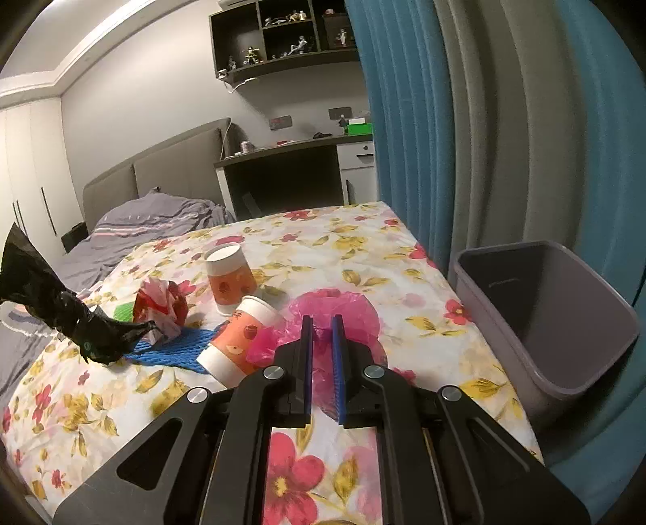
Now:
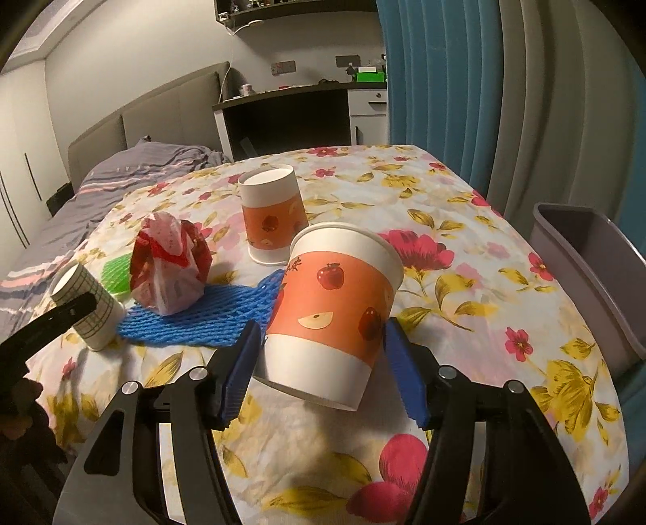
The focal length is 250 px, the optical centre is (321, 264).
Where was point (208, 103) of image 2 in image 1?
[211, 158]
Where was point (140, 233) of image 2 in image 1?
[140, 290]
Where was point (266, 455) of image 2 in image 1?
hidden
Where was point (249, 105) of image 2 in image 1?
[248, 163]
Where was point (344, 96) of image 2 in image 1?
[334, 151]
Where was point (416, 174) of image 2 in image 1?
[367, 234]
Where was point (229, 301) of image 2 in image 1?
[195, 339]
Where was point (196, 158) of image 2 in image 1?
[201, 212]
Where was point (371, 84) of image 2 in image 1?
[359, 137]
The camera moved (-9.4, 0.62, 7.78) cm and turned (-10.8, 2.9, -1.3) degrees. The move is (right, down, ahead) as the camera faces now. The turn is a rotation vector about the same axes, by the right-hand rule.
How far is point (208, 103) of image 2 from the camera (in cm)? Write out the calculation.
In image 1: (211, 158)
Lens distortion: too large to triangulate
Depth by eye ≈ 123.4 cm
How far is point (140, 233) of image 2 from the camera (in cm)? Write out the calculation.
In image 1: (140, 290)
Lens distortion: too large to triangulate
Depth by eye ≈ 16.0 cm
